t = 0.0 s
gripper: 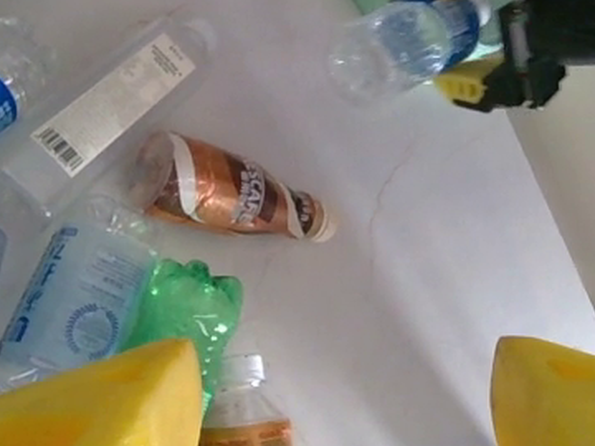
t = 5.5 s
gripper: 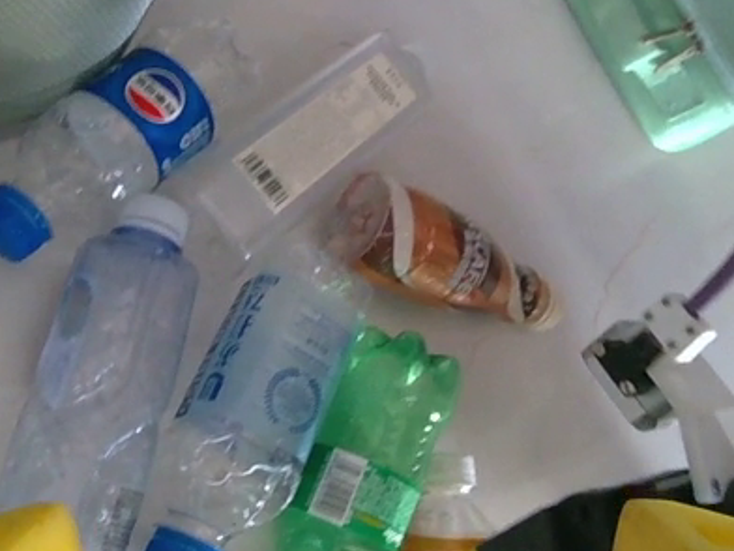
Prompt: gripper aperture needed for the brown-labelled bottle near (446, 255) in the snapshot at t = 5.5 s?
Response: Width-wise, the brown-labelled bottle near (446, 255) in the snapshot at t = 5.5 s comes in at 50 mm.

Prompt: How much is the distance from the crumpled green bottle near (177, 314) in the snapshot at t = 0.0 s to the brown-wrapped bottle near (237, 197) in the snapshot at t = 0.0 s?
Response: Straight-line distance, the crumpled green bottle near (177, 314) in the snapshot at t = 0.0 s to the brown-wrapped bottle near (237, 197) in the snapshot at t = 0.0 s: 87 mm.

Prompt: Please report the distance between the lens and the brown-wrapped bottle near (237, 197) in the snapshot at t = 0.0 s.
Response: The range from the camera to the brown-wrapped bottle near (237, 197) in the snapshot at t = 0.0 s is 432 mm.

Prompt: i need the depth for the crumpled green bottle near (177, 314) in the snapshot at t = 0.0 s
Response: The distance between the lens and the crumpled green bottle near (177, 314) in the snapshot at t = 0.0 s is 378 mm.

